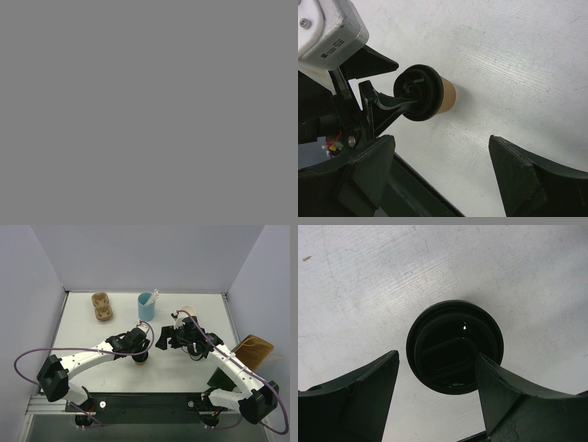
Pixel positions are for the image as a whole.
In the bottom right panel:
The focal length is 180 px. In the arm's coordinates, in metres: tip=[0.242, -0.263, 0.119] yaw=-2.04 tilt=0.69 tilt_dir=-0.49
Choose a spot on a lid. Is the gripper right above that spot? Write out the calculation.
Lid: pixel (454, 347)
Going straight down, the gripper lands at: (436, 356)
Error right in the picture ≈ 0.016 m
Error up in the picture ≈ 0.007 m
Picture right, in the arm's axes = (cos(yaw), sin(yaw)) = (cos(-2.04), sin(-2.04)) = (-0.452, -0.892)
Picture up, in the arm's axes = (-sin(yaw), cos(yaw)) = (0.892, -0.452)
Move = error right × picture right + error up × picture up = 0.016 × (-0.452, -0.892) + 0.007 × (0.892, -0.452) = (-0.001, -0.017) m
Goal = tip + move = (0.242, -0.263) + (-0.001, -0.017) = (0.241, -0.280) m
Length of the move = √((-0.001)² + (-0.017)²) = 0.017 m
Lined up (within 0.02 m)? 0.017 < 0.02, so yes
